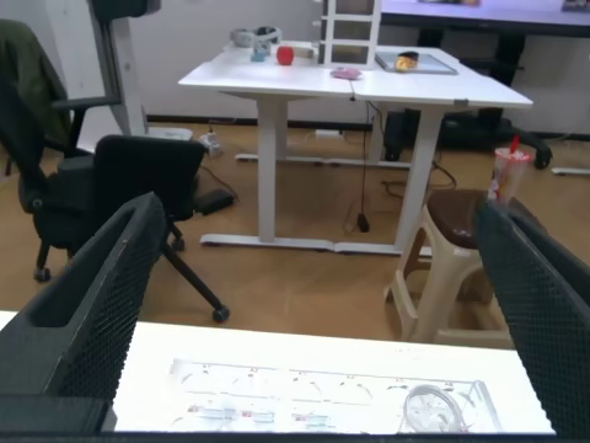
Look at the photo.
(1) Pixel x=315, y=199 or pixel x=509, y=411: which one is nearer the camera?
(1) pixel x=509, y=411
(2) pixel x=315, y=199
Solution: 1
(2) Which is the more distant of pixel x=402, y=257 and pixel x=170, y=183?
(1) pixel x=402, y=257
(2) pixel x=170, y=183
Solution: 1
(3) So how far away from us is pixel x=268, y=254 in this picture?
(1) 1.73 m
(2) 3.78 m
Solution: 1
(4) Depth ordering question: pixel x=440, y=38 in front of pixel x=28, y=176 relative to the camera?
(1) Yes
(2) No
Solution: 2
(5) Roughly how far is pixel x=170, y=183 from pixel x=28, y=176 in the actual scene?
(1) 0.32 m
(2) 0.21 m
Solution: 1
